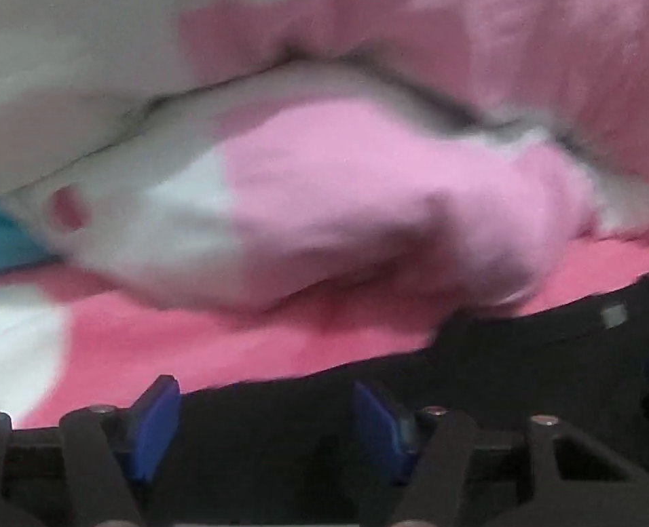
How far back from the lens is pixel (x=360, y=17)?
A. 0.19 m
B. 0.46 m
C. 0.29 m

A

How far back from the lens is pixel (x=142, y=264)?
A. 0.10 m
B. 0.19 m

B

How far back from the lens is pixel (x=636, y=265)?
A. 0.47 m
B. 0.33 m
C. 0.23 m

B

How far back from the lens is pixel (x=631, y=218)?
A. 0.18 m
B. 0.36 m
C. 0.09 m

B

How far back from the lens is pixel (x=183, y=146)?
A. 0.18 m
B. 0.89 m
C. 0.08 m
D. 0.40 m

A

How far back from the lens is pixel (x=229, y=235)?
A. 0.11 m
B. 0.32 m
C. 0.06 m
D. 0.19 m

D

